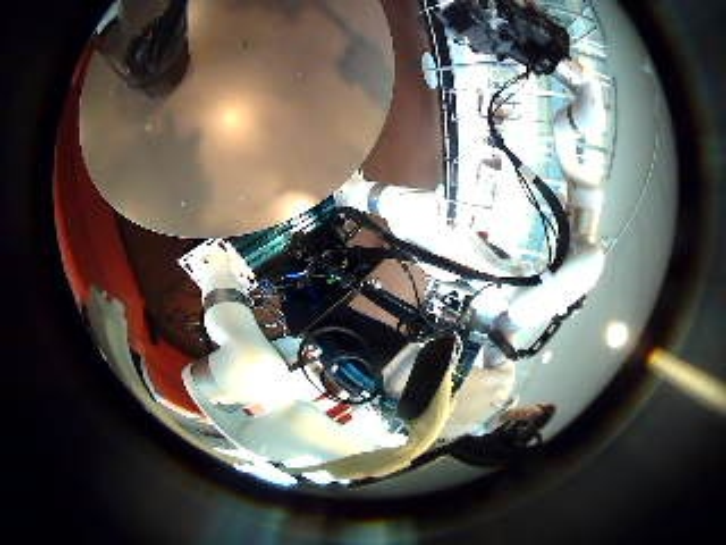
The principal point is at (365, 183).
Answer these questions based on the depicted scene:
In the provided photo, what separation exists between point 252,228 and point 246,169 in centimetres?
12.2

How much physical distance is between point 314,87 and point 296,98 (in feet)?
0.179

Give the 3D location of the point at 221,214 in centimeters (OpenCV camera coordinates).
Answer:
(-27.1, 5.6, 25.8)

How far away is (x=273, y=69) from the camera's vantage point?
0.275 metres

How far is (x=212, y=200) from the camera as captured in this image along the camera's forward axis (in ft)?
0.796

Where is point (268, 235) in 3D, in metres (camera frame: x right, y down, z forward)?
(-0.252, 0.131, 0.400)

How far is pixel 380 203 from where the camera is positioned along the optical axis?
0.440 metres

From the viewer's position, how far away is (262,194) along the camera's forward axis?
0.313 meters

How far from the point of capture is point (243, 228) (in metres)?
0.294

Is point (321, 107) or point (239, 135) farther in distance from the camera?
point (321, 107)

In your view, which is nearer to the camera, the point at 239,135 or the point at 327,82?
the point at 239,135

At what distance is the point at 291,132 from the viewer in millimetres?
335

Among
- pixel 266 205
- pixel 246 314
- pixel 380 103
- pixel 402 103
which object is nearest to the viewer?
pixel 246 314

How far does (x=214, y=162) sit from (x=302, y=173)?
0.185 metres

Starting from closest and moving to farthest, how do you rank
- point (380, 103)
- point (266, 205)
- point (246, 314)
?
point (246, 314) < point (266, 205) < point (380, 103)

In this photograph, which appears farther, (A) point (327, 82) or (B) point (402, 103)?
(B) point (402, 103)

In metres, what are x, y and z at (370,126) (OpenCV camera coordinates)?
(0.016, -0.175, 0.498)

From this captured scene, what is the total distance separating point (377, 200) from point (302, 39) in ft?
1.419

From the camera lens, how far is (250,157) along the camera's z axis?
28.5 centimetres

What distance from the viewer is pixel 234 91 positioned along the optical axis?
9.30 inches

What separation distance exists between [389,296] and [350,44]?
0.969 meters

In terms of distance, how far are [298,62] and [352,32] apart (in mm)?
207

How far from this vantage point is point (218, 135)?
0.771 feet
